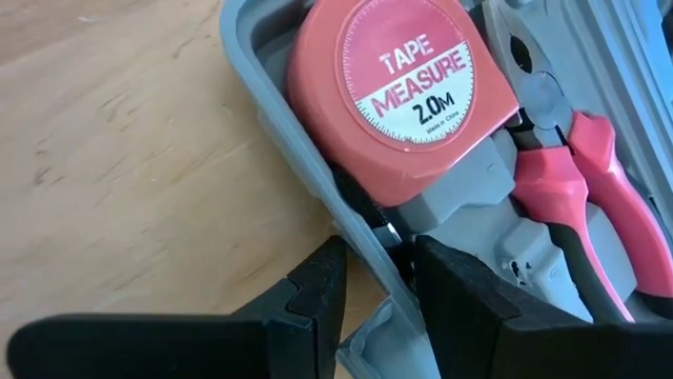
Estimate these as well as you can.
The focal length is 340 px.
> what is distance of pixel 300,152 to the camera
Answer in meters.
0.085 meters
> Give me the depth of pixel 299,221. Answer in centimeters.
10.9 centimeters
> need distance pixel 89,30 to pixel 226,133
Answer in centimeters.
4.2 centimeters
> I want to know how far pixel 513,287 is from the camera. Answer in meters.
0.069 meters
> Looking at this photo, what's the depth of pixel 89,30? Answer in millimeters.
88 millimeters
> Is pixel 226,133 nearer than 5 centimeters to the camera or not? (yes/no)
no
